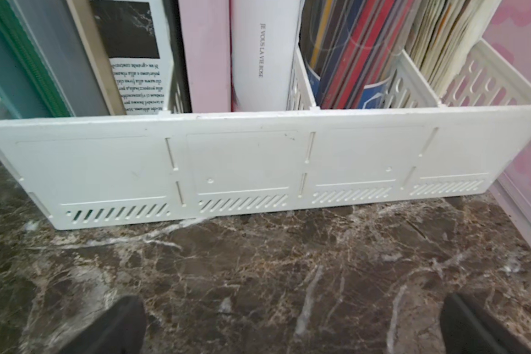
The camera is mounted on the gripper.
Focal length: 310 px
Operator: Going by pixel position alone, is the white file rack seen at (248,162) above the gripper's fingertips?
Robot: Yes.
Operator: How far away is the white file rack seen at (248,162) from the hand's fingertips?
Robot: The white file rack seen at (248,162) is 104mm away.
